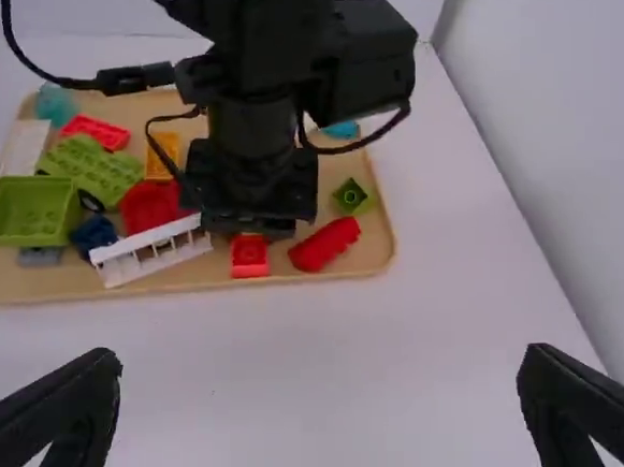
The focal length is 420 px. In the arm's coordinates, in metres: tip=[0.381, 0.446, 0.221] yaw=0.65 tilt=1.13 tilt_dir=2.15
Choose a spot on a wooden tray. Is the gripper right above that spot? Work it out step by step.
Wooden tray: at (1, 282)
Spot straight below the gripper: below the image
Offset right in the image ≈ -0.235 m
Offset up in the image ≈ 0.144 m
Image right, in the arm's axes = (cos(yaw), sin(yaw)) = (cos(0.65), sin(0.65)) = (0.796, 0.605)
Image up, in the arm's axes = (-sin(yaw), cos(yaw)) = (-0.605, 0.796)
Move = offset right * image right + offset up * image up = -0.235 * (0.796, 0.605) + 0.144 * (-0.605, 0.796) = (-0.274, -0.028) m
Goal = tip + move = (0.381, 0.446) + (-0.274, -0.028) = (0.107, 0.418) m
Length of the move = sqrt((-0.274)^2 + (-0.028)^2) = 0.275 m
Lined up (within 0.02 m)? 0.275 >= 0.02, so no
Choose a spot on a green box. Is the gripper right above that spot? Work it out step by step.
Green box: at (30, 210)
Spot straight below the gripper: below the image
Offset right in the image ≈ -0.227 m
Offset up in the image ≈ 0.204 m
Image right, in the arm's axes = (cos(yaw), sin(yaw)) = (cos(0.65), sin(0.65)) = (0.796, 0.605)
Image up, in the arm's axes = (-sin(yaw), cos(yaw)) = (-0.605, 0.796)
Move = offset right * image right + offset up * image up = -0.227 * (0.796, 0.605) + 0.204 * (-0.605, 0.796) = (-0.304, 0.025) m
Goal = tip + move = (0.381, 0.446) + (-0.304, 0.025) = (0.077, 0.471) m
Length of the move = sqrt((-0.304)^2 + 0.025^2) = 0.305 m
Lined up (within 0.02 m)? 0.305 >= 0.02, so no
